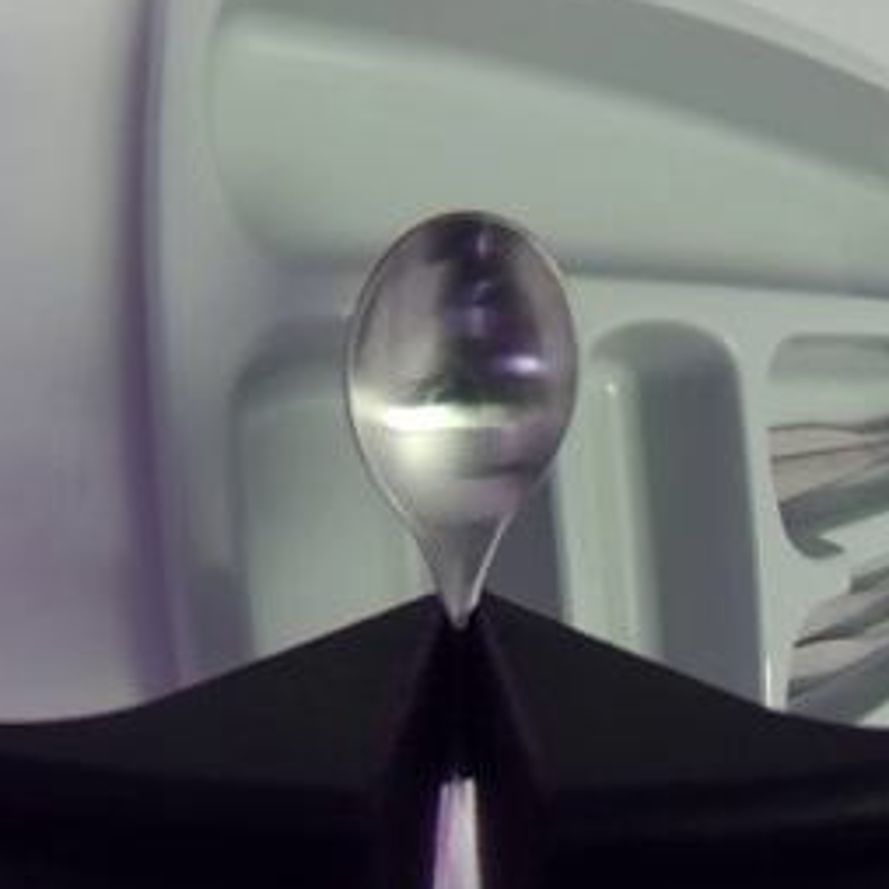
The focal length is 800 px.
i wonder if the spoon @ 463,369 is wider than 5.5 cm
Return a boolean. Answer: false
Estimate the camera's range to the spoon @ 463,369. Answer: 9.2 cm
